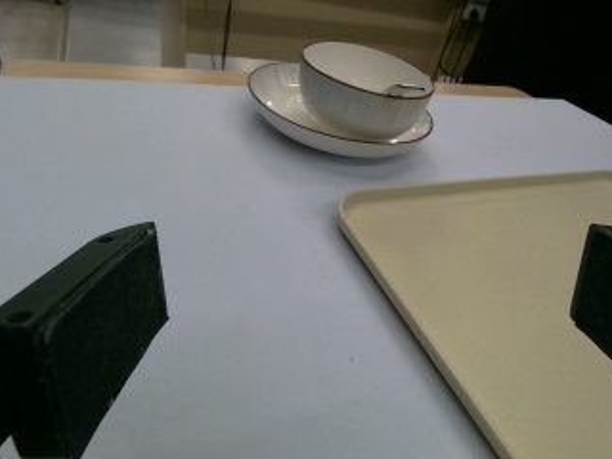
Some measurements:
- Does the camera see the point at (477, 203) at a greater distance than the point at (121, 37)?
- No
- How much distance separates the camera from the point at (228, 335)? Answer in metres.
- 0.207 metres
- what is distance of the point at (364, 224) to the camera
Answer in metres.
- 0.287 metres
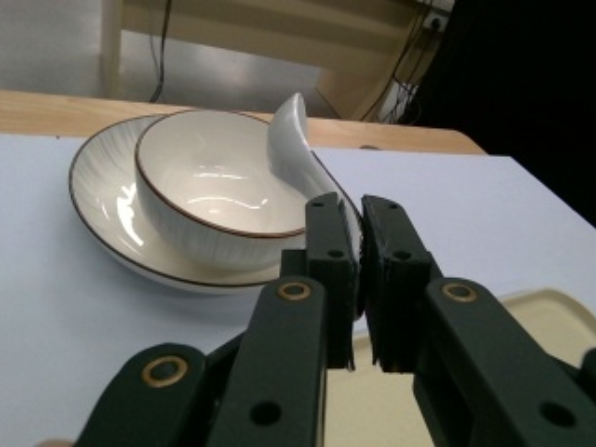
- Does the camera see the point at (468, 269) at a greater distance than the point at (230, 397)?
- Yes
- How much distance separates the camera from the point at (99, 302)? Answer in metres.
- 0.227 metres
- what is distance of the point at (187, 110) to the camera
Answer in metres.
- 0.259 metres
